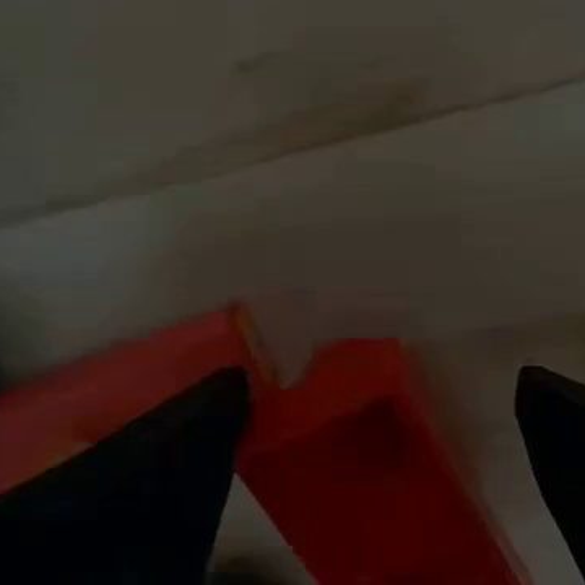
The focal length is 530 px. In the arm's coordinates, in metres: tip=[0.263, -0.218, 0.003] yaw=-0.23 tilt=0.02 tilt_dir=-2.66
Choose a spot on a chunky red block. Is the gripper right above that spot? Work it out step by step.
Chunky red block: pixel (343, 465)
Spot straight below the gripper: (383, 389)
Offset right in the picture ≈ -0.008 m
Offset up in the picture ≈ -0.008 m
Picture right, in the arm's axes = (cos(yaw), sin(yaw)) = (cos(-0.23), sin(-0.23)) = (0.974, -0.228)
Picture up, in the arm's axes = (-sin(yaw), cos(yaw)) = (0.228, 0.974)
Move = offset right * picture right + offset up * picture up = -0.008 * (0.974, -0.228) + (-0.008) * (0.228, 0.974) = (-0.010, -0.006) m
Target = tip + move = (0.263, -0.218) + (-0.010, -0.006) = (0.253, -0.224) m
Distance to move = sqrt((-0.010)^2 + (-0.006)^2) = 0.012 m
Lined up (within 0.02 m)? 0.012 < 0.02, so yes
